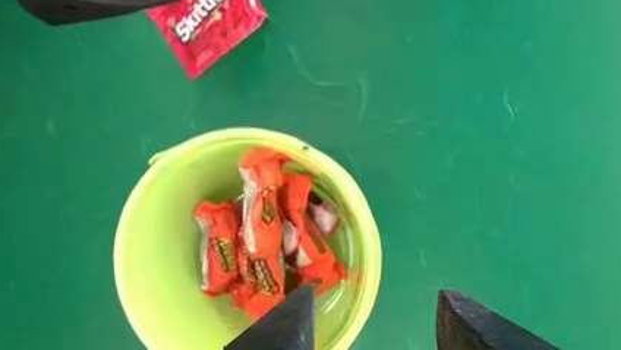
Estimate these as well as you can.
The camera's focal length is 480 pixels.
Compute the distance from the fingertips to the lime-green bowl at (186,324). 0.228 m
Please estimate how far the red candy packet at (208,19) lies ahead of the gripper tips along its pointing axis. 0.312 m
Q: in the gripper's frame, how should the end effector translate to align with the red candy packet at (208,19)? left by 0.115 m / up by 0.085 m
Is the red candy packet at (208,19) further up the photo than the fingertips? yes
